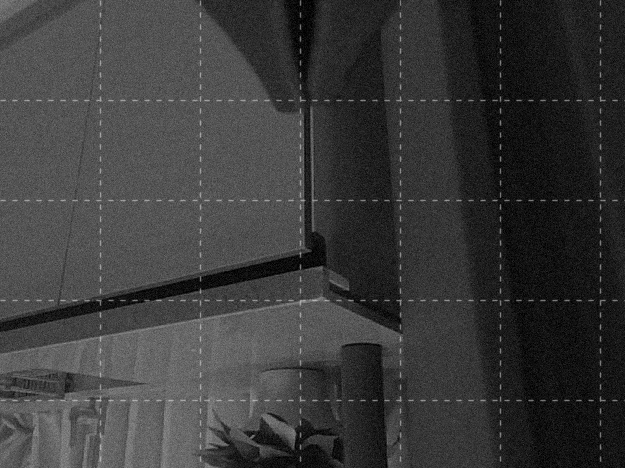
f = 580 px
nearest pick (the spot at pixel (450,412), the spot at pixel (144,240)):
spot at pixel (450,412)
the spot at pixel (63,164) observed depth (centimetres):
110
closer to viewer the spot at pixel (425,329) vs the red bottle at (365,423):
spot at pixel (425,329)
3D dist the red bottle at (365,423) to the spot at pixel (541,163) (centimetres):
85
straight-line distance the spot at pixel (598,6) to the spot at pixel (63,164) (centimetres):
107
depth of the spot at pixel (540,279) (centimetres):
17
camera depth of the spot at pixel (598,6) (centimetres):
19
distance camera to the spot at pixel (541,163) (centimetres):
18
